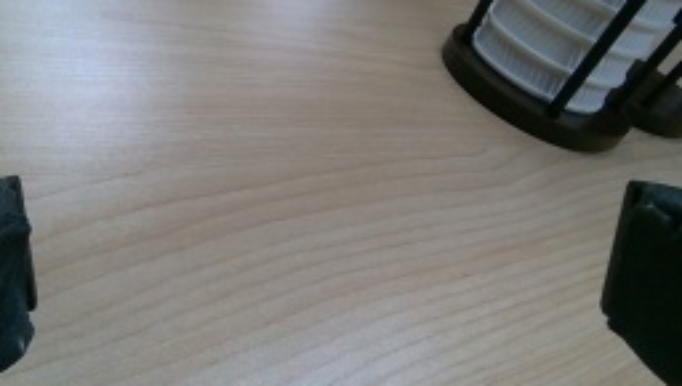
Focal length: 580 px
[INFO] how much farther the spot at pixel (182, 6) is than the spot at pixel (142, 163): 0.086 meters.
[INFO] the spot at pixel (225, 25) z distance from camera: 0.261 meters.
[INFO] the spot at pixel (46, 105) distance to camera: 0.173 meters.
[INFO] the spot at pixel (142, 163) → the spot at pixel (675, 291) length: 0.139 meters.
